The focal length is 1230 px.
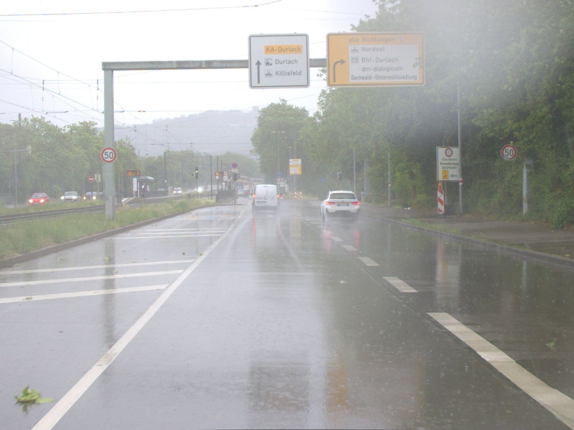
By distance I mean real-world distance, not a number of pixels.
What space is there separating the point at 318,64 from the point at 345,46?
4.02ft

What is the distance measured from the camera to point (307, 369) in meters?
46.1

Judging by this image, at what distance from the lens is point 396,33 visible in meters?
45.7

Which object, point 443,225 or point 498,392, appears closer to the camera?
point 443,225

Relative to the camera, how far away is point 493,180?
185 feet

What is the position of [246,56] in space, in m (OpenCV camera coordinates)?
(-1.50, -5.88, 45.76)

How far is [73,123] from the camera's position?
150 ft

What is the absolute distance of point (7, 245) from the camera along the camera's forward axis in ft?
74.5

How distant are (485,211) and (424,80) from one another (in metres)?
11.5

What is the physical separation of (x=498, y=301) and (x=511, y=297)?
93 centimetres

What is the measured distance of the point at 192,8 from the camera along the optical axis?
4553 centimetres

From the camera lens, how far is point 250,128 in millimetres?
46034

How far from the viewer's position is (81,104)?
151 feet

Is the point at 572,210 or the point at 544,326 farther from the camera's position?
the point at 544,326

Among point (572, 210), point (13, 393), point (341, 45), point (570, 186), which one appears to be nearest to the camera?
point (13, 393)

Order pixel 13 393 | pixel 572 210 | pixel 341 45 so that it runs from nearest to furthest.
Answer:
pixel 13 393
pixel 572 210
pixel 341 45

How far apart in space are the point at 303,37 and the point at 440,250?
9404 mm

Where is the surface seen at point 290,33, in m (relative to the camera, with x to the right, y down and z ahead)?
(0.11, -6.70, 45.73)

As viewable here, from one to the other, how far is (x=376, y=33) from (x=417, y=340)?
11517 mm

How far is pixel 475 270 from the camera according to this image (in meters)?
45.7

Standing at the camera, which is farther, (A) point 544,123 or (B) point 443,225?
(A) point 544,123

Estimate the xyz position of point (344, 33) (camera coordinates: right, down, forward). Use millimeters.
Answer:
(2153, -6703, 45694)

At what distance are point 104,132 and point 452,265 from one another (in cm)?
1877
